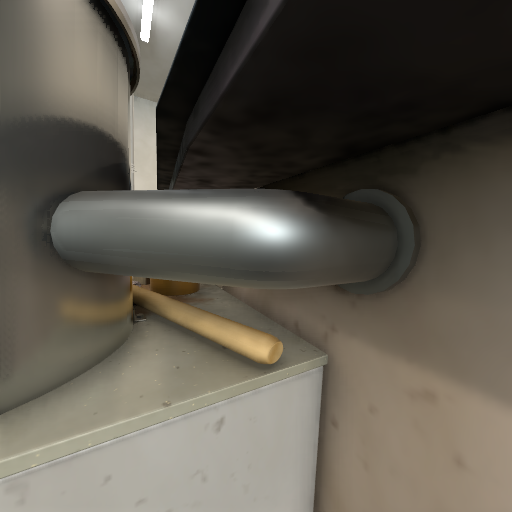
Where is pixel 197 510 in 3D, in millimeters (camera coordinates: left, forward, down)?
(49, 190, 214)

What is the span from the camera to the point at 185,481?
182mm

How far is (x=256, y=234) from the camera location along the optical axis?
0.13 metres

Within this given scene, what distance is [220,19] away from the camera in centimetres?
11.6

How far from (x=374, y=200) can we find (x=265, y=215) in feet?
0.38

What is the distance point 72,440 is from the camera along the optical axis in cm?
13.9

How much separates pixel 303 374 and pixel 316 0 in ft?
0.88

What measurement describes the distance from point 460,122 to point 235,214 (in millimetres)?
163

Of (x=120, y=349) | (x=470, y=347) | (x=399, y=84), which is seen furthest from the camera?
(x=120, y=349)

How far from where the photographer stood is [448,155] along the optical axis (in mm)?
156

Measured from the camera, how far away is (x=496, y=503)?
138 mm

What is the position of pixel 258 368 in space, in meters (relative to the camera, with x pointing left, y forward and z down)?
(-0.002, 0.218, 0.109)

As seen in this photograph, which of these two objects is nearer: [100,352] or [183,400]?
[183,400]

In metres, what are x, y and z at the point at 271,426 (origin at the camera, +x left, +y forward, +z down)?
(-0.015, 0.222, 0.167)

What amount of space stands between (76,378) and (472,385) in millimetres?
298

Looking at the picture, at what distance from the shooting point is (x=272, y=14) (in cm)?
8.6

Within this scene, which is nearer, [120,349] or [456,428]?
[456,428]

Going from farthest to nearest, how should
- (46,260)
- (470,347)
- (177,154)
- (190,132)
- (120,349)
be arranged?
(177,154) > (120,349) > (190,132) > (46,260) > (470,347)

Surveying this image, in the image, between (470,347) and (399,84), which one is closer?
(399,84)

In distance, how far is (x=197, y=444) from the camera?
0.604 ft

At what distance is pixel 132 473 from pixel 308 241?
0.20m

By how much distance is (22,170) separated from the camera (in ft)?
0.50

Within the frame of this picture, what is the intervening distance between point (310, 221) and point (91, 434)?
19.2 cm
